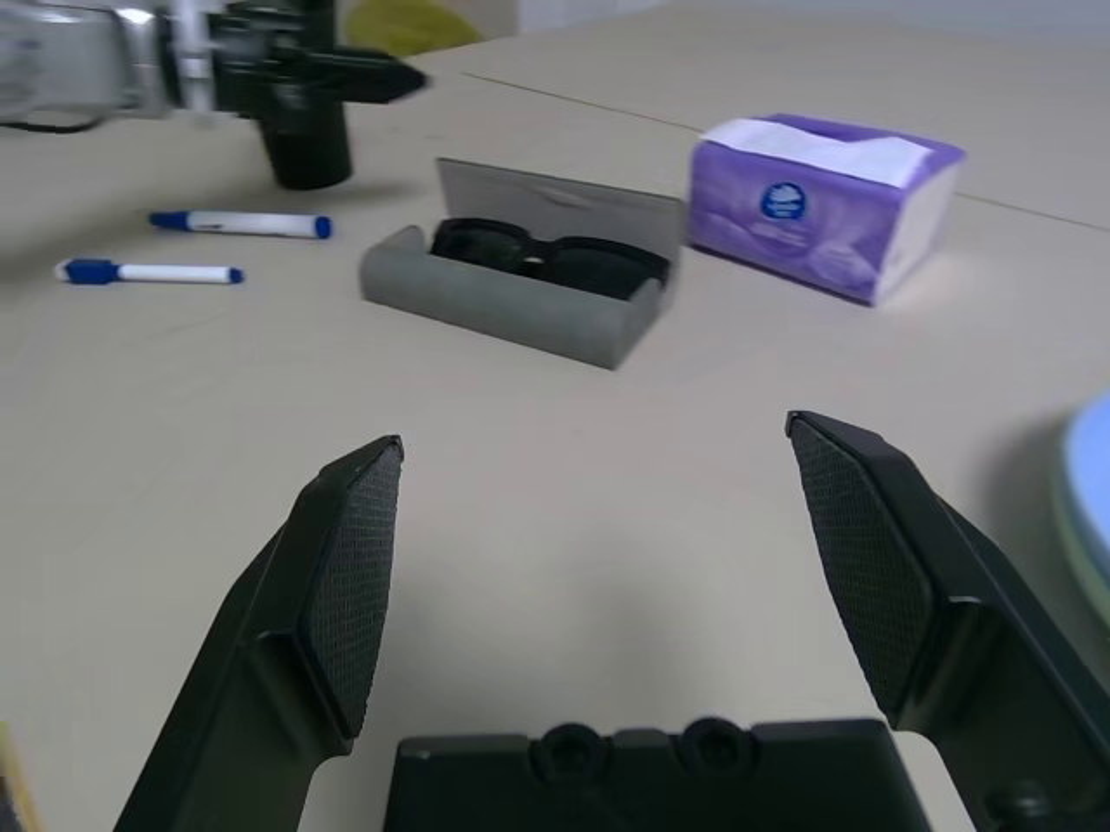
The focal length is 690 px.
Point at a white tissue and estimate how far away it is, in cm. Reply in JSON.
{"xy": [888, 160], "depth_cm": 35.2}
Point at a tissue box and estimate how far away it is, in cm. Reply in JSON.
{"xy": [835, 207], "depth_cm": 35.8}
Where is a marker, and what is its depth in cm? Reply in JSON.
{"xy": [309, 226], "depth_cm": 45.0}
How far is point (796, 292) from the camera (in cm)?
38.9
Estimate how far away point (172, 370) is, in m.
0.343
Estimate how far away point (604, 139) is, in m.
0.593
